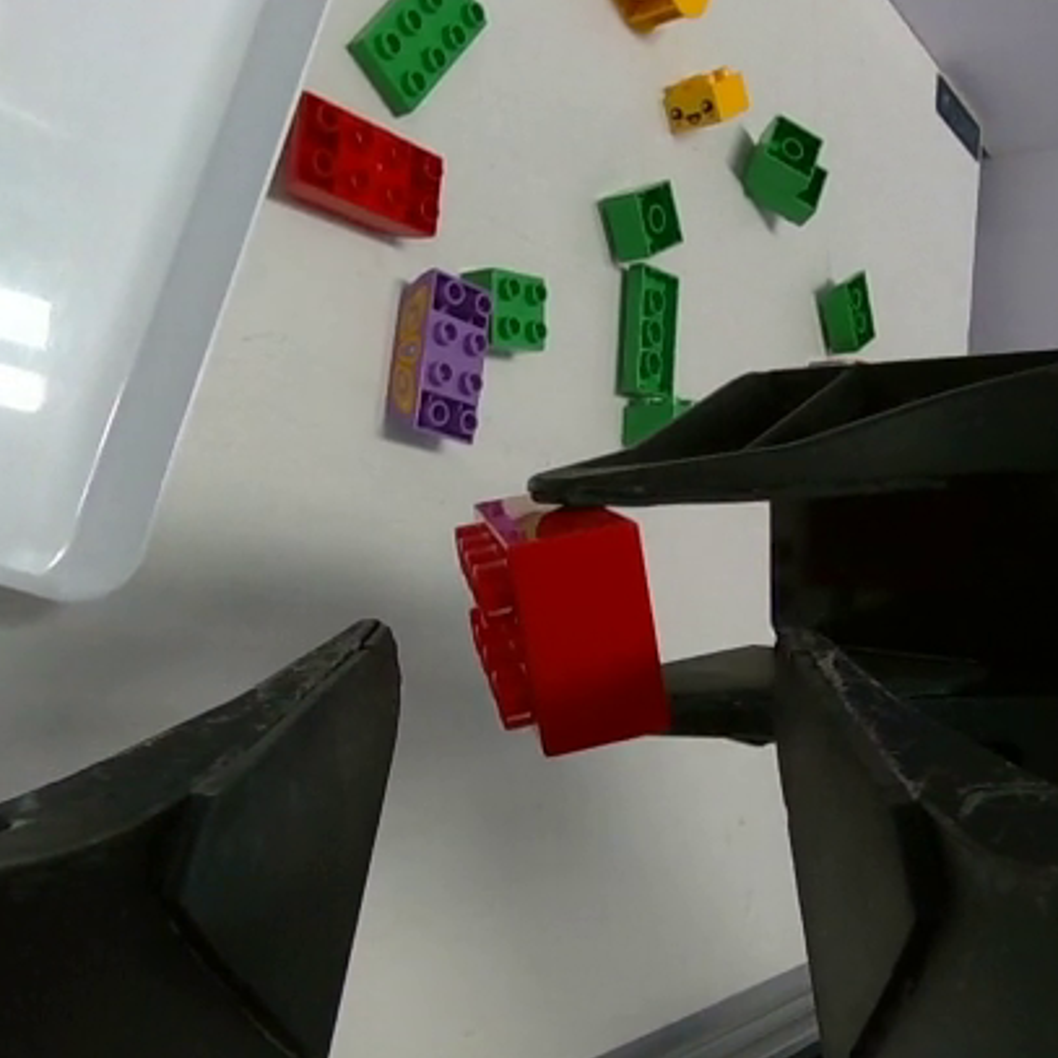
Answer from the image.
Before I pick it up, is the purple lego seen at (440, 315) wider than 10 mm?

yep

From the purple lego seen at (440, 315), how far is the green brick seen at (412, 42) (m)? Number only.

0.105

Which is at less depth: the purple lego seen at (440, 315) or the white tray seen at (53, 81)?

white tray

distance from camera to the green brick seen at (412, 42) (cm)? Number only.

39.0

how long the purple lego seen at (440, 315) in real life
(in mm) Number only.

61

